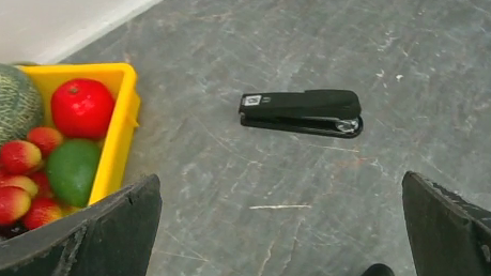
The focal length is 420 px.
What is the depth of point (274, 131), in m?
0.528
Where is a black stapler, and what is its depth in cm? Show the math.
Location: (313, 112)
Opposite edges: (240, 113), (359, 113)
Apparent span = 359 - 240 = 119 px
Actual span: about 14.5 cm
Distance from the camera = focal length * actual span / apparent span = 420 * 14.5 / 119 = 51.2 cm
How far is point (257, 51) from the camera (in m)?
0.593
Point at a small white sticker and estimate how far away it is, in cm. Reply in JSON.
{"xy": [254, 100], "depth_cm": 50.9}
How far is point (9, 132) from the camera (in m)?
0.475
